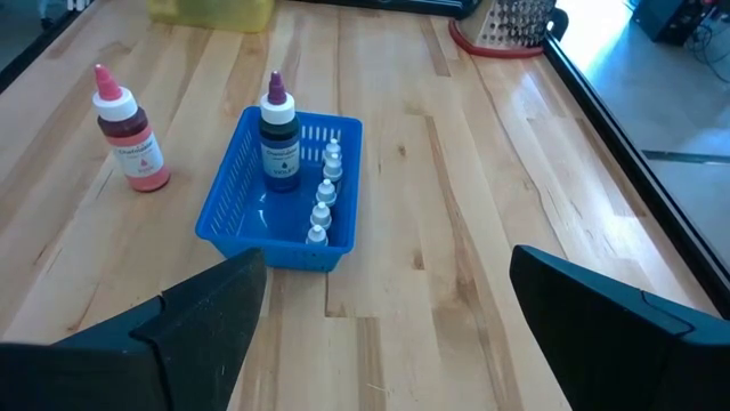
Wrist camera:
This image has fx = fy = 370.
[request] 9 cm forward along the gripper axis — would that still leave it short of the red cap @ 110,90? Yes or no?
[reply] Yes.
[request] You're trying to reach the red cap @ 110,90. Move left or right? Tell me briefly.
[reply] The answer is left.
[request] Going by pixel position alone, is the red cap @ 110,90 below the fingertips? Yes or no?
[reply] No.
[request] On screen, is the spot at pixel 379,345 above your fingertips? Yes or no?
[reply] No.
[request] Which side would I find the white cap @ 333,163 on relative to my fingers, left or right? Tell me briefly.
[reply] The white cap @ 333,163? left.
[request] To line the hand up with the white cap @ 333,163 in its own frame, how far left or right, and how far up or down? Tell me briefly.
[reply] You'd move 3.8 cm to the left and 2.8 cm down.
